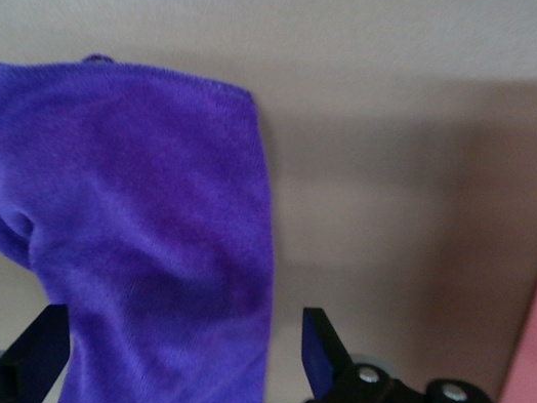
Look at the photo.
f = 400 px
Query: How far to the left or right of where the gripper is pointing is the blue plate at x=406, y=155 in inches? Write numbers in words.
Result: can't see any blue plate
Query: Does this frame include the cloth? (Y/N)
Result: Y
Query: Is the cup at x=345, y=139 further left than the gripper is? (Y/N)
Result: not in frame
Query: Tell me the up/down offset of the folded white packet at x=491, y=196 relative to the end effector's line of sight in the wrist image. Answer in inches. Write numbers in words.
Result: no folded white packet in this image
